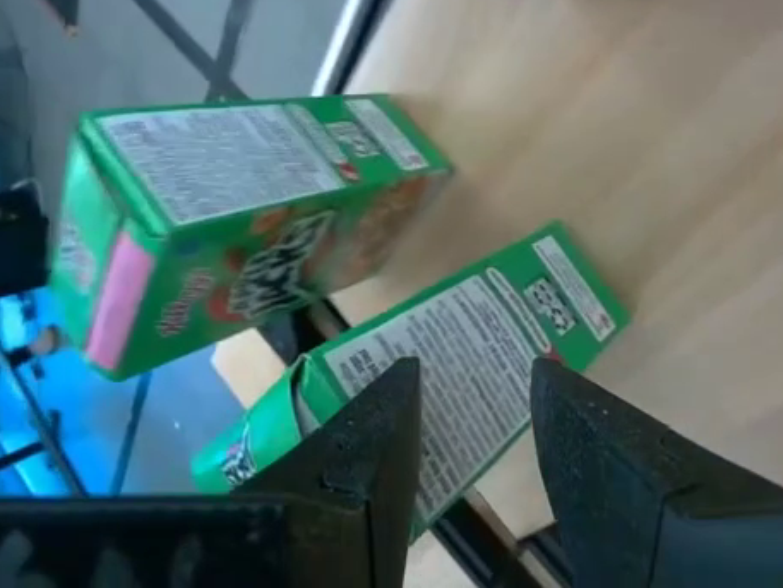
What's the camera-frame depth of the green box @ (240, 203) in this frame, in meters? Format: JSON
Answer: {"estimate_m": 0.141}
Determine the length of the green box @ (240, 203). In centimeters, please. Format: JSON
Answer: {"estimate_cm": 12.8}
